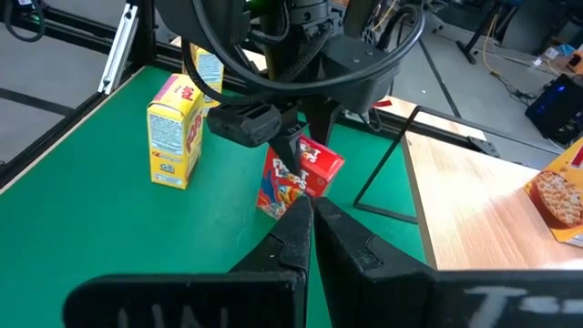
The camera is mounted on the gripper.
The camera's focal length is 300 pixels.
Query: Estimate how far from the lens the surface at <156, 19> is.
Result: about 20.4 inches
Query: Estimate how far from the lens the surface at <467, 82> is.
Result: about 116.7 inches
Query: Estimate how far from the lens the surface at <448, 126> is.
Result: about 26.0 inches
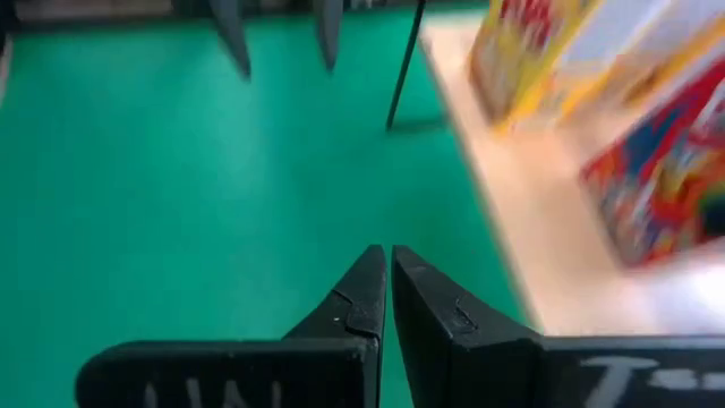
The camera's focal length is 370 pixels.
Query: Estimate how far from the lens the surface at <69, 126> is.
Result: about 15.5 inches
Query: Estimate how far from the lens the surface at <614, 198> is.
Result: about 8.8 inches
Query: Estimate how far from the lens the surface at <510, 261> is.
Result: about 8.8 inches
